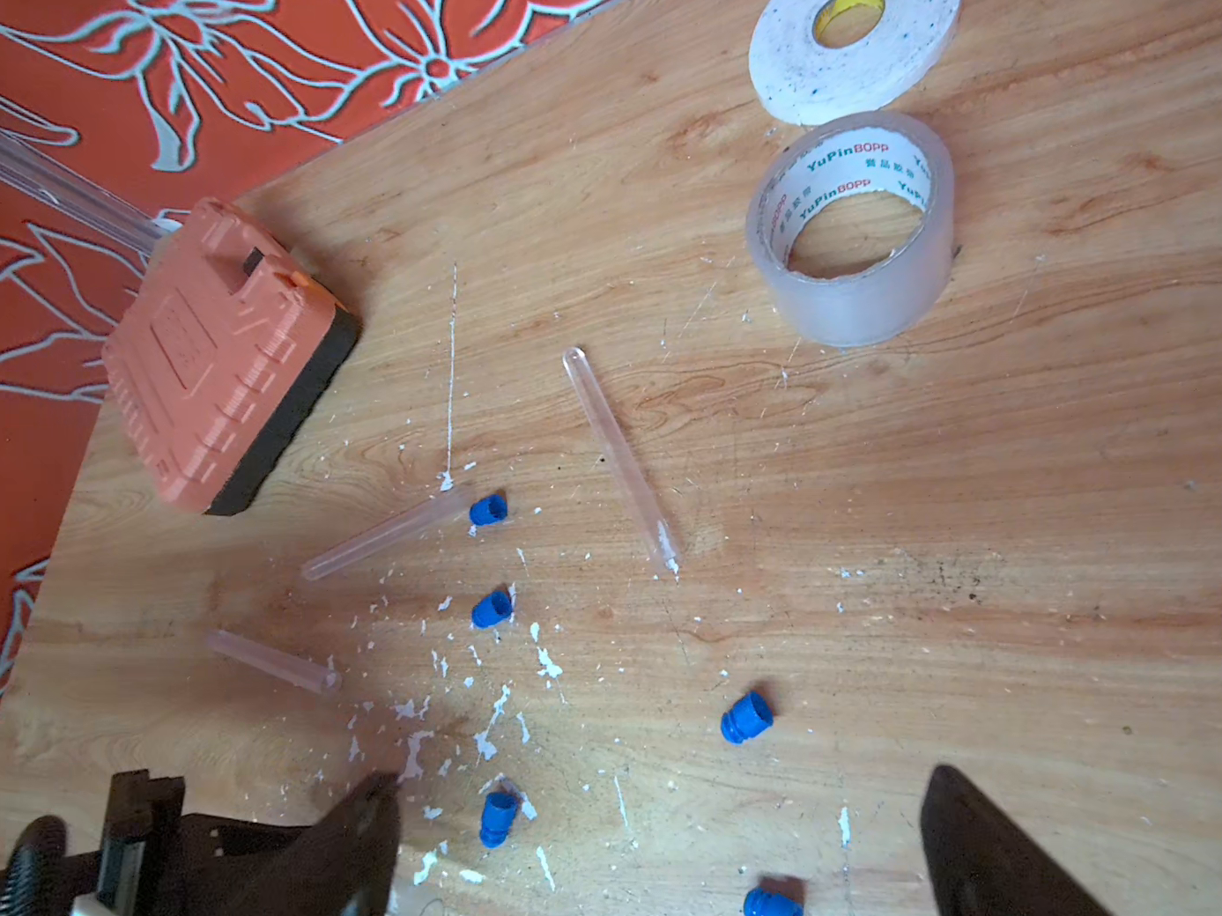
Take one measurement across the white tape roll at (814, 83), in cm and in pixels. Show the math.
Physical size ≈ 12.3 cm
Edges: (752, 37), (950, 37)
Apparent size = 950 - 752 = 198 px
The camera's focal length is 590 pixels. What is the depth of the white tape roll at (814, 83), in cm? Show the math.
Distance from the camera = focal length · physical size / apparent size = 590 · 12.3 / 198 = 36.7 cm
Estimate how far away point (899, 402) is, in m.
0.284
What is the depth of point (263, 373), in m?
0.453
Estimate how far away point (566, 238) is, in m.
0.423
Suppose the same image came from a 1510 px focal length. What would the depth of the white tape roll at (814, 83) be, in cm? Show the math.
Distance from the camera = focal length · physical size / apparent size = 1510 · 12.3 / 198 = 93.8 cm
